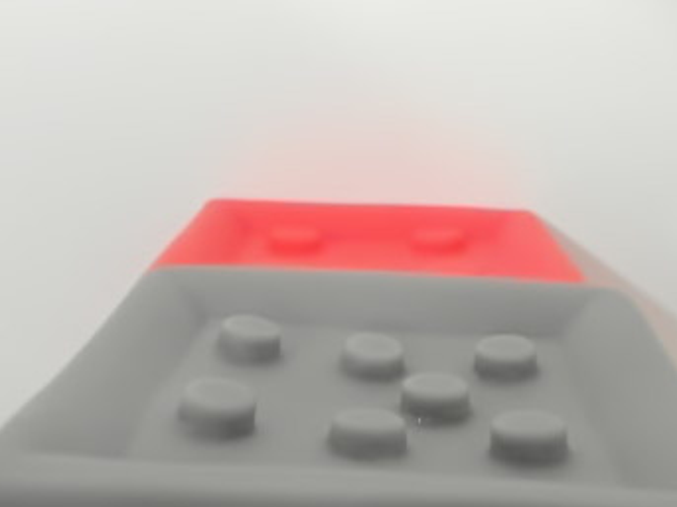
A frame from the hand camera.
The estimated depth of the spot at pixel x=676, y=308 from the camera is 16.4 cm.
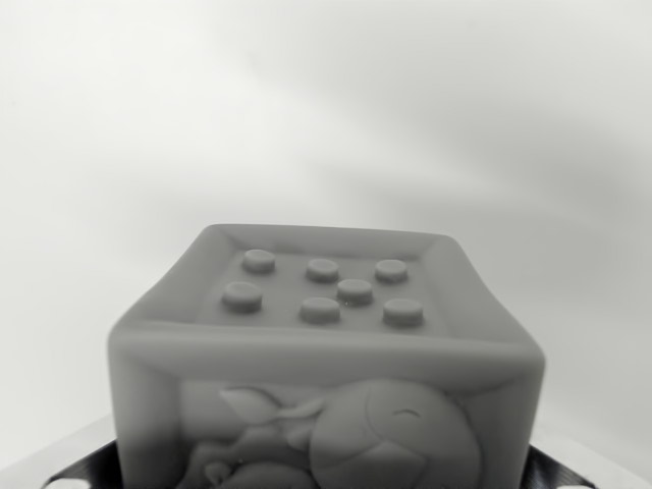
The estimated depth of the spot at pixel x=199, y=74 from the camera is 19.9 cm.
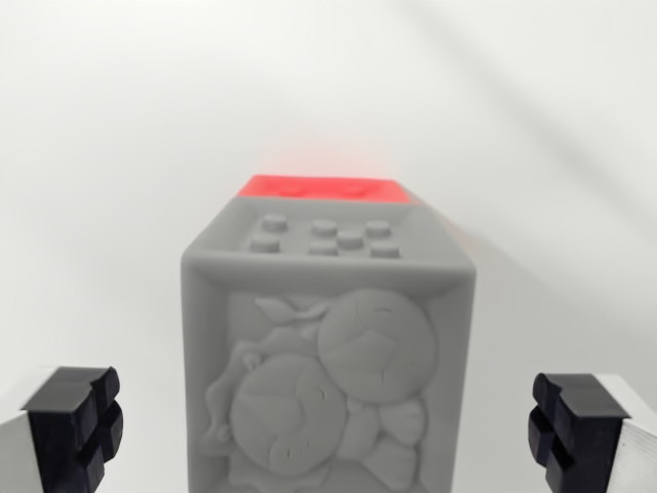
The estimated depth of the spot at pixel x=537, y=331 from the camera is 20.9 cm.
